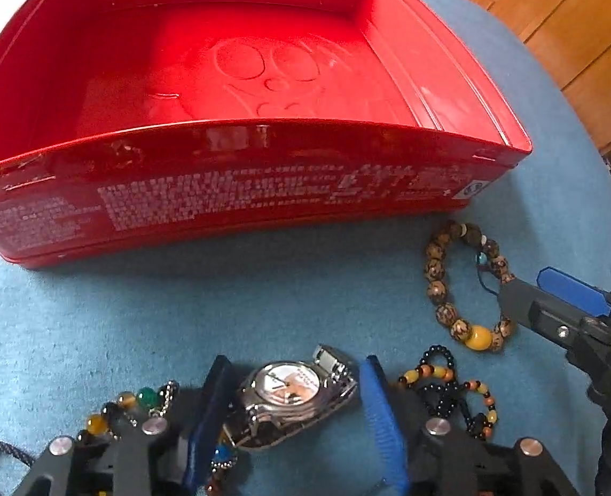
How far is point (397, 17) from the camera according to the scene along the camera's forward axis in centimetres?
19.3

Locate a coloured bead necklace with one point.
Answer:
(119, 416)

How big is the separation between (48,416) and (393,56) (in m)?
0.29

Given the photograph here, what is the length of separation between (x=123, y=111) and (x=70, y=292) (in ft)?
0.32

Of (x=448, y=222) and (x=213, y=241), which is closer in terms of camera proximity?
(x=213, y=241)

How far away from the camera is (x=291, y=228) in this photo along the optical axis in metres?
0.15

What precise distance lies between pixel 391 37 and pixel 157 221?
21.2cm

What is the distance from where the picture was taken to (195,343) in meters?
0.11

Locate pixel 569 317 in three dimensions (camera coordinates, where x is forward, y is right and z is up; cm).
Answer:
(10.8, 11.7, -2.6)

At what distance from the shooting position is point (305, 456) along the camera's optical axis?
108 mm

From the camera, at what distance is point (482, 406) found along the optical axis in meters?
0.14

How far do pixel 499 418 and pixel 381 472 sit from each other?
0.08 meters

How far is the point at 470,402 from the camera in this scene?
0.456 ft

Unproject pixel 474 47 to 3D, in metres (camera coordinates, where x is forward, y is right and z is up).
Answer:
(0.334, 0.223, 0.274)

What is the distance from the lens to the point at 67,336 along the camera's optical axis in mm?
98

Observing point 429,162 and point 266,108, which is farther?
point 266,108

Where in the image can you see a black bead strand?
(450, 389)

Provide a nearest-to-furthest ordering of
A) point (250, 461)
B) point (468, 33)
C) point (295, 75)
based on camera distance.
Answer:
point (250, 461)
point (295, 75)
point (468, 33)

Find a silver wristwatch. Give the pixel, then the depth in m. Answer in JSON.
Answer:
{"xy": [290, 400], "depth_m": 0.107}

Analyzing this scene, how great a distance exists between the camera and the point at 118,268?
0.384ft

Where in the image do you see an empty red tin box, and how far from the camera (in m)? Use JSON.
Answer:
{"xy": [231, 95], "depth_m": 0.165}
